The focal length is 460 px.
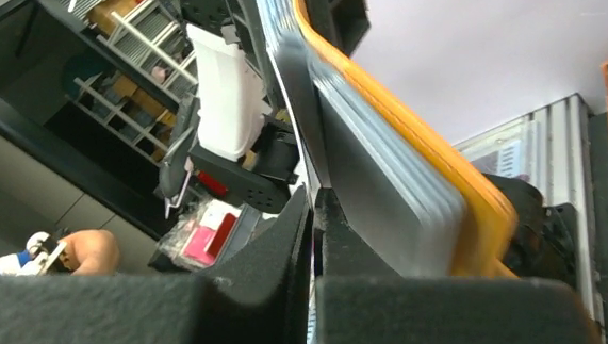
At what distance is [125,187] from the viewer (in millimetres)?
4214

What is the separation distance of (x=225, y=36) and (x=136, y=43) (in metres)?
4.278

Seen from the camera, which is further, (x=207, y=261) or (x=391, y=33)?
(x=207, y=261)

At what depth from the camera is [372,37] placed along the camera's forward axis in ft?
2.330

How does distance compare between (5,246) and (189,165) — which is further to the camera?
(5,246)

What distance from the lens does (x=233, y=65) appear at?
0.396 metres

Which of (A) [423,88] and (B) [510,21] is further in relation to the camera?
(A) [423,88]

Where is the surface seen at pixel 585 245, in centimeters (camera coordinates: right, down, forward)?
(31.8, 8.3, 50.1)

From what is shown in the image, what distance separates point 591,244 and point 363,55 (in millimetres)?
430

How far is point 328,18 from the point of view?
0.182 metres

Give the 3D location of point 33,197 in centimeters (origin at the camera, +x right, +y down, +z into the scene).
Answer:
(-234.4, 21.3, 417.3)

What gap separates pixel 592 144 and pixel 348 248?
0.638 metres

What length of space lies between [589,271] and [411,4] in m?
0.416

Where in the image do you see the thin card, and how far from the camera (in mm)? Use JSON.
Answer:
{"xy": [297, 113], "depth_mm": 138}

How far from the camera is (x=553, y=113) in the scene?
669 mm

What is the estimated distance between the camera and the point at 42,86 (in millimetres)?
4100

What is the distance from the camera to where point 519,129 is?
70.5 centimetres

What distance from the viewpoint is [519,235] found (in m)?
0.419
